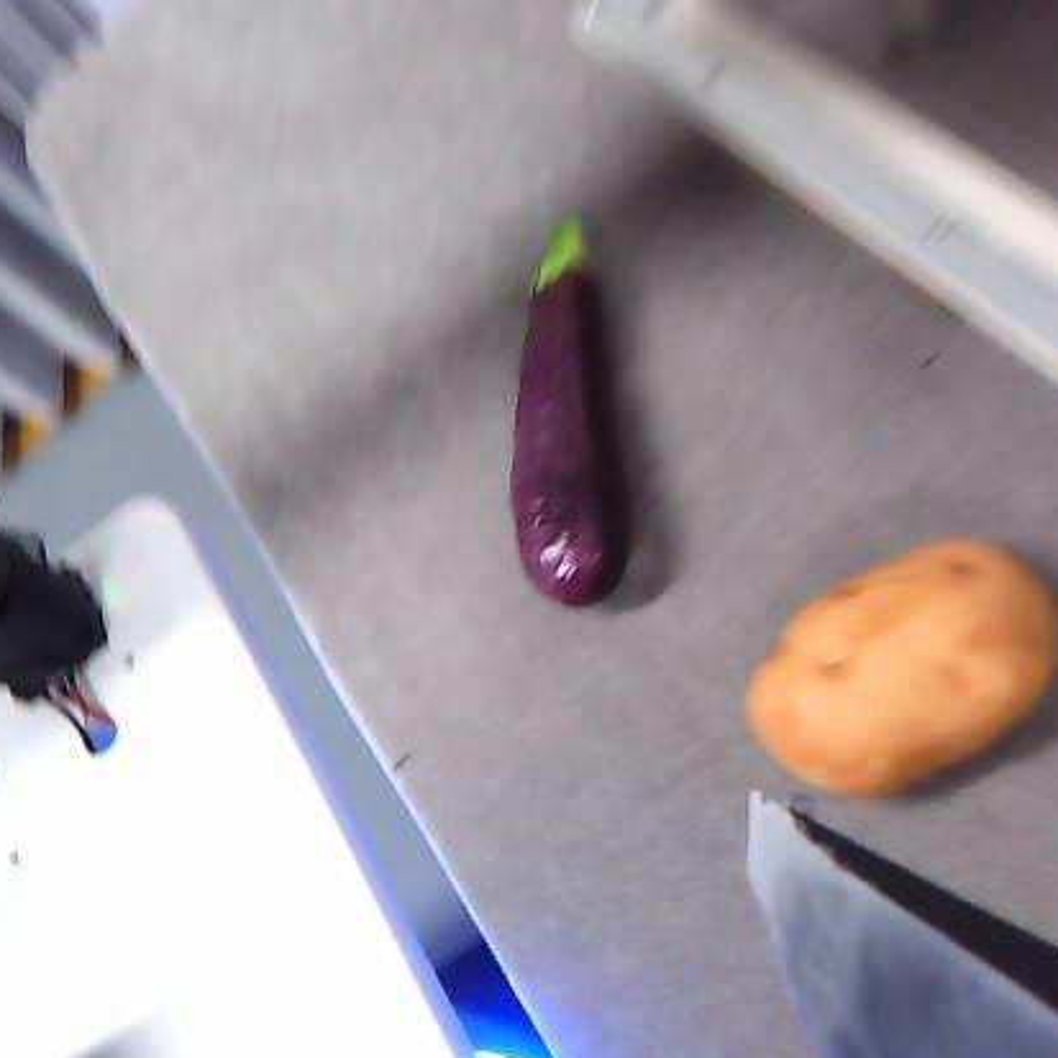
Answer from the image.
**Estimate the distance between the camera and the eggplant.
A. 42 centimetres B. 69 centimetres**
A

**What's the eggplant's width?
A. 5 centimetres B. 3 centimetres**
B

